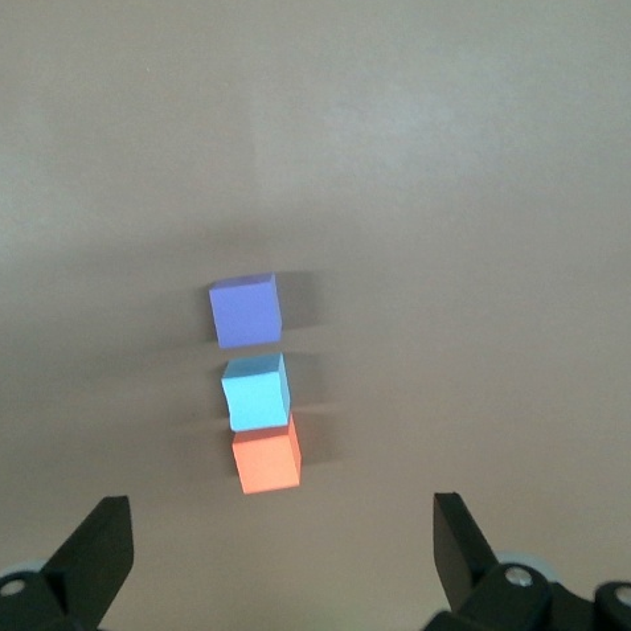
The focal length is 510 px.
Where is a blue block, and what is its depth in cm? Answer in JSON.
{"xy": [255, 386], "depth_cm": 52.9}
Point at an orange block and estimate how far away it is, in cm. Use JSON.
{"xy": [267, 455], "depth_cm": 54.8}
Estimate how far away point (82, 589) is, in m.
0.120
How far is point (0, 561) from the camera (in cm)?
65.9
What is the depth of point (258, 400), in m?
0.532
